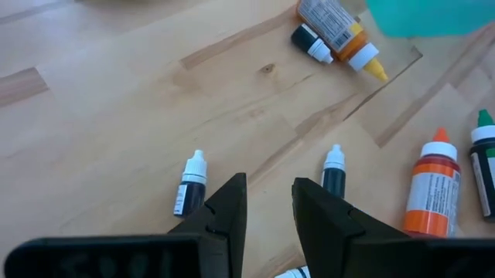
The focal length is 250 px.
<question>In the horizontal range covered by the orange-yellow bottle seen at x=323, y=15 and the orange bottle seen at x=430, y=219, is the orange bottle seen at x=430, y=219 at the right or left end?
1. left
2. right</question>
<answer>2. right</answer>
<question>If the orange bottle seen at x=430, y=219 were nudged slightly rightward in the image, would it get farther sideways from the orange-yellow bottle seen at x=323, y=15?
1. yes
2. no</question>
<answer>1. yes</answer>
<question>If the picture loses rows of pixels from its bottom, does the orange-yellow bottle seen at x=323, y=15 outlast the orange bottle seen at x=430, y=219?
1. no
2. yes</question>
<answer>2. yes</answer>
